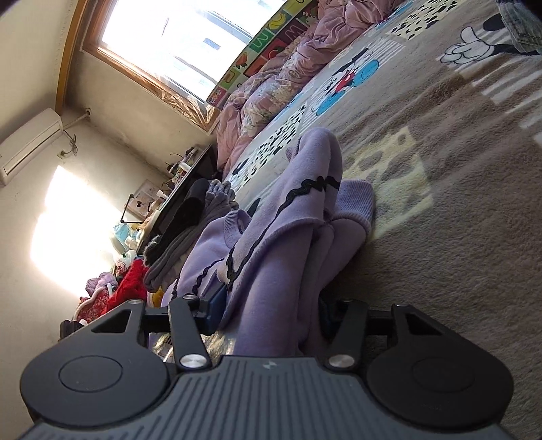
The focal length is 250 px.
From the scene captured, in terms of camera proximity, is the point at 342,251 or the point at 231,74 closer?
the point at 342,251

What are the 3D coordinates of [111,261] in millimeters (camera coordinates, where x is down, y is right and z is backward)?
(263, -1225, -1703)

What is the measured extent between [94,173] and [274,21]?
1.935 metres

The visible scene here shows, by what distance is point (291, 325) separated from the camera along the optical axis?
0.091 metres

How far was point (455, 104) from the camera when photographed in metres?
0.151

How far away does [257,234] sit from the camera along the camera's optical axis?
113 mm

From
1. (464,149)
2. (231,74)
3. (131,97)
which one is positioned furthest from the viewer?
(131,97)

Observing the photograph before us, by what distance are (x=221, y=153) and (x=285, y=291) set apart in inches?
66.12

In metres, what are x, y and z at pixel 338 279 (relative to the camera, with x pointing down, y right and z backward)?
(0.036, 0.049, -0.169)

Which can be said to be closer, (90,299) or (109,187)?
(90,299)

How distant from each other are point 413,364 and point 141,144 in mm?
2559

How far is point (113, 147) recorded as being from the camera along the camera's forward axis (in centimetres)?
210.5

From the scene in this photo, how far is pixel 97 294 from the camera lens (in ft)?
3.676

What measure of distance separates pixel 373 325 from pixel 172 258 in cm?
46.4

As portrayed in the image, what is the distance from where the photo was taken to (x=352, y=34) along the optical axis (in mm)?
837

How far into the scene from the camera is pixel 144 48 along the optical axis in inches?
57.05

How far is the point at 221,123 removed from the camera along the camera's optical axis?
1.550 metres

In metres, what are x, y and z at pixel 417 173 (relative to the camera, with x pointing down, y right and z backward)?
(-0.040, 0.110, -0.159)

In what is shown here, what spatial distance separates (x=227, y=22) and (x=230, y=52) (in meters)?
0.241

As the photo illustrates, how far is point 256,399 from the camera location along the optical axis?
0.044 m

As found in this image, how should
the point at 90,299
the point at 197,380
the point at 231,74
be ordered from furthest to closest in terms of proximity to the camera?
the point at 231,74 → the point at 90,299 → the point at 197,380

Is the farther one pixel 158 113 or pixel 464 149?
pixel 158 113

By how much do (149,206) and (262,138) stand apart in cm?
138.8
